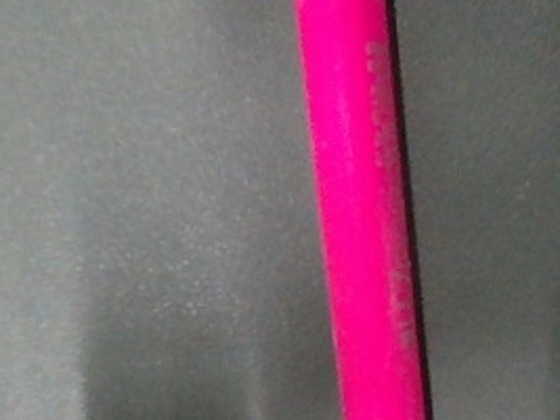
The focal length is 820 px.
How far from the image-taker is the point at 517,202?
152 mm

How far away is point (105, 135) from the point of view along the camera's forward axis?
0.531 ft

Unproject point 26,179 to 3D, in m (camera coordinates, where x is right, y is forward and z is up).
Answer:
(-0.047, 0.165, 0.005)

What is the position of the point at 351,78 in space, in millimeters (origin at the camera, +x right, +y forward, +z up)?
(13, 141, 22)

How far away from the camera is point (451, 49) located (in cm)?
15.2

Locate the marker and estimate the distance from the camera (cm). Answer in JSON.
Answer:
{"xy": [370, 271], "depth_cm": 14.4}

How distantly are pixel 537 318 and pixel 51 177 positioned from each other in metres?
0.097

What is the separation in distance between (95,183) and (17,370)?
0.132ft

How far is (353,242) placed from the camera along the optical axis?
0.144 metres

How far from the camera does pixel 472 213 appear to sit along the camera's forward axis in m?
0.154

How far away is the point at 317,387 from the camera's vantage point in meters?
0.160

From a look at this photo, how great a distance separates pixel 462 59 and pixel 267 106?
3.8 centimetres

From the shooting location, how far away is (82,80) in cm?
16.2

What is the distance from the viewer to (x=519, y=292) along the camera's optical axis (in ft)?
0.504

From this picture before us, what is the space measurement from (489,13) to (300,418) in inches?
3.40
